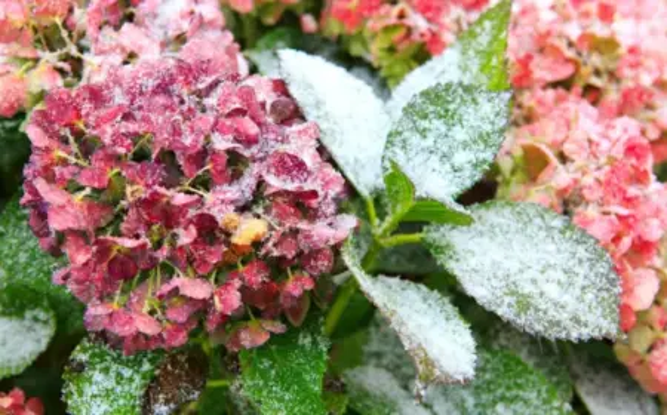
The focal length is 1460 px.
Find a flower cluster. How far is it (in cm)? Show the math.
Position in the image: (186, 202)
Opposite edges: (28, 128), (331, 270)
Size in the image = sqrt((331 - 28)^2 + (270 - 128)^2) = 335 px
Real size: about 14.9 cm
Distance = focal length * real size / size in the image = 1460 * 14.9 / 335 = 64.9 cm
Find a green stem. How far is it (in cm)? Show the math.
Position in the image: (400, 239)
Opposite edges: (380, 243), (423, 236)
Size in the image = sqrt((423 - 380)^2 + (243 - 236)^2) = 44 px
Real size: about 2.1 cm
Distance = focal length * real size / size in the image = 1460 * 2.1 / 44 = 69.7 cm
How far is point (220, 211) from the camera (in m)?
0.640
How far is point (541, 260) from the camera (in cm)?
69.6
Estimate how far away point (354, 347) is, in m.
0.796
